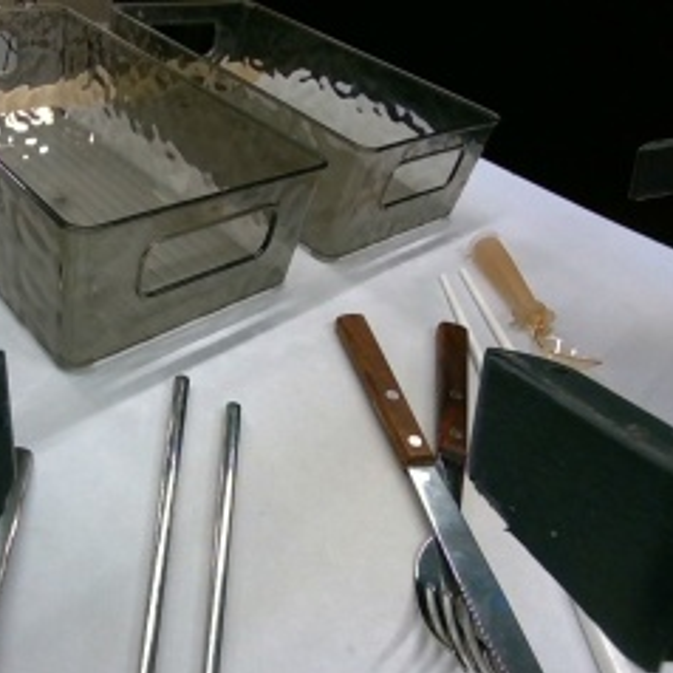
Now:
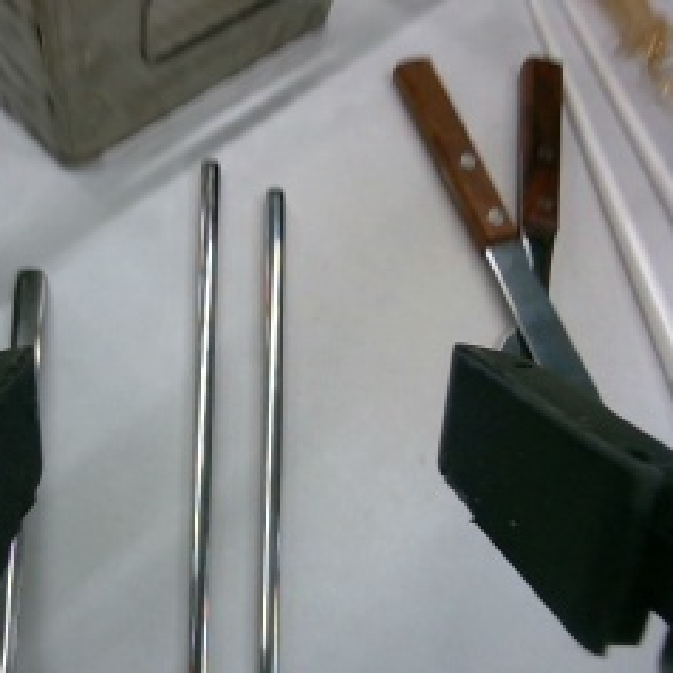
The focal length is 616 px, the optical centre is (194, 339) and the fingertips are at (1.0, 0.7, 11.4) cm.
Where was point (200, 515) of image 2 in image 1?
[146, 670]
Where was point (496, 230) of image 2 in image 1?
[416, 451]
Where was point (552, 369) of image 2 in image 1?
[465, 573]
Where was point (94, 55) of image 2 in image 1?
[99, 287]
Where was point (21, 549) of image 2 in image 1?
out of view
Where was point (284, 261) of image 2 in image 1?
[237, 461]
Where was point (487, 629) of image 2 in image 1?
out of view
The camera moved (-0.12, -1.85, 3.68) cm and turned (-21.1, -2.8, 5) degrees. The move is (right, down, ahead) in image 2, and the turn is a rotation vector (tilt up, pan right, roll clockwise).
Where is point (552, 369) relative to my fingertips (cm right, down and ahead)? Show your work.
Match in image 1: (465, 573)
Lens distortion: small
With the camera's turn undone = (465, 573) rotated by (21.1, 2.8, -5) degrees = (493, 314)
Shift in x = 493 - 552 = -59 px
Pixels from centre = 493 - 194 = 299 px
Depth = (focal length * move right - pixels from centre * move ahead) / shift = (616 * (-0.12) - 299 * 3.68) / (-59) = (-73.92 - 1100.32) / (-59) = -1174.24 / (-59) = 19.9 cm
Right of the camera = (x - centre x) * depth / focal length = (552 - 194) * 19.9 / 616 = 11.6 cm
Down from the camera = (y - centre y) * depth / focal length = (369 - 339) * 19.9 / 616 = 1.0 cm
From the fingertips = (right, down, depth) - fingertips = (11.6, 1.0, 19.9) - (1.0, 0.7, 11.4) = (10.6, 0.3, 8.5) cm
If I closed now, would that point be between the fingertips? no
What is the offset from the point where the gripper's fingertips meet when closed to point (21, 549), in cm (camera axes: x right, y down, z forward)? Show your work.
Match in image 1: out of view, so can't triangulate
Depth by eye: about 16.8 cm
Right of the camera = (x - centre x) * depth / focal length = (21 - 194) * 16.8 / 616 = -4.7 cm
Down from the camera = (y - centre y) * depth / focal length = (549 - 339) * 16.8 / 616 = 5.7 cm
From the fingertips = (right, down, depth) - fingertips = (-4.7, 5.7, 16.8) - (1.0, 0.7, 11.4) = (-5.7, 5.0, 5.4) cm
If I closed now, would that point be between the fingertips? no
